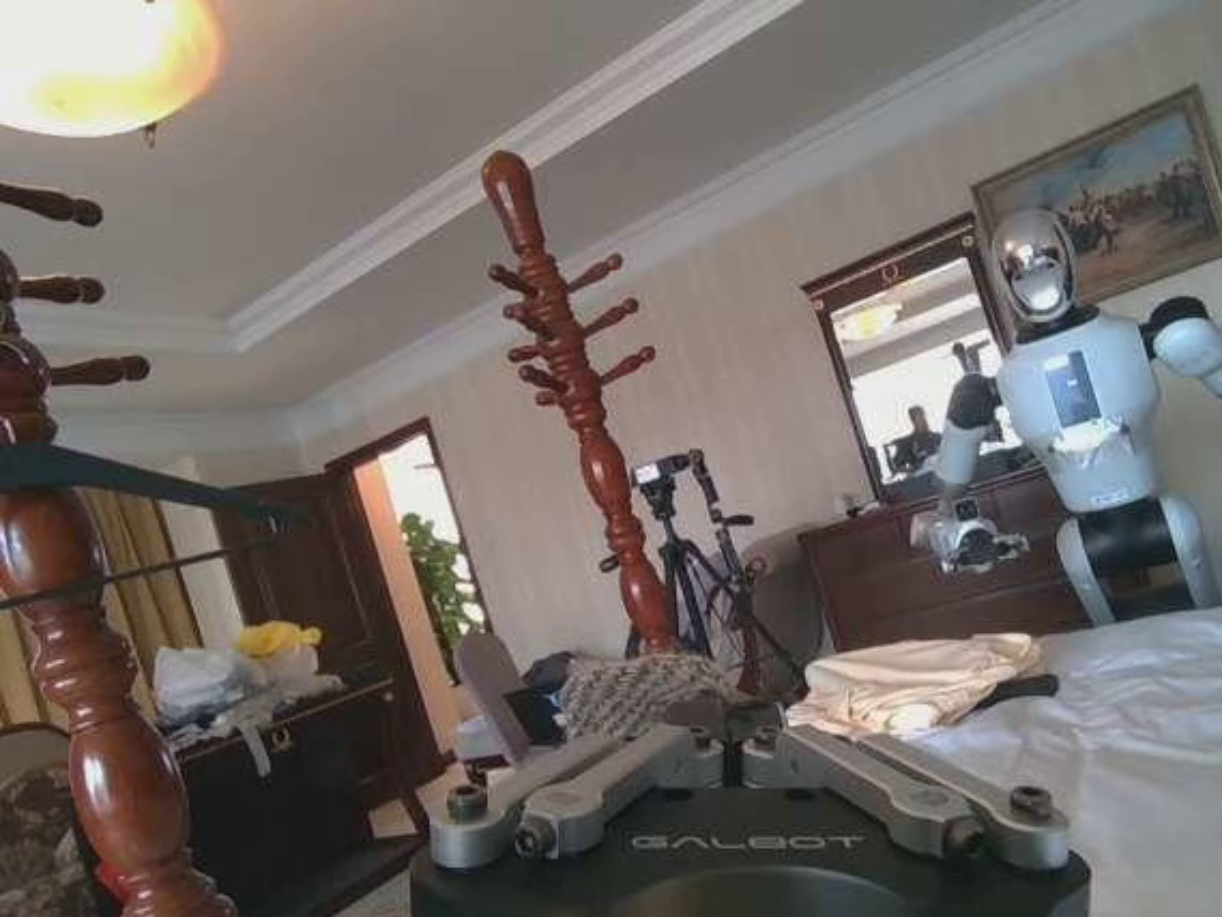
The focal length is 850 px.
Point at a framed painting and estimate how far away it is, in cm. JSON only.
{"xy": [1139, 192], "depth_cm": 306.1}
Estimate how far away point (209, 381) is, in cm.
432.6
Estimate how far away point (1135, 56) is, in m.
3.026
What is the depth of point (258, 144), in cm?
263.9
